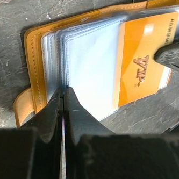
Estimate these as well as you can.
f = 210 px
Is the gripper to the left of the pale blue pockets @ (87, 62) in the image?
yes
Along the approach direction, how far must the gripper still advance to reach the pale blue pockets @ (87, 62)? Tell me briefly.
The pale blue pockets @ (87, 62): 0.6 in.
